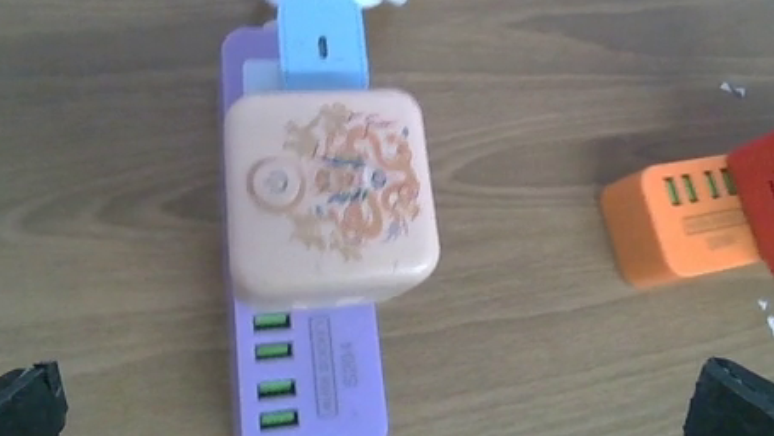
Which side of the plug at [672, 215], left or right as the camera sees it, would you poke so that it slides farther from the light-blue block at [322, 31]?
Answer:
left
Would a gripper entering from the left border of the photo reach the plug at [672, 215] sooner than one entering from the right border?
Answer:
no
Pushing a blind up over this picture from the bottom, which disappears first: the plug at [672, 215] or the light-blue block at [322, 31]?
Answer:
the plug
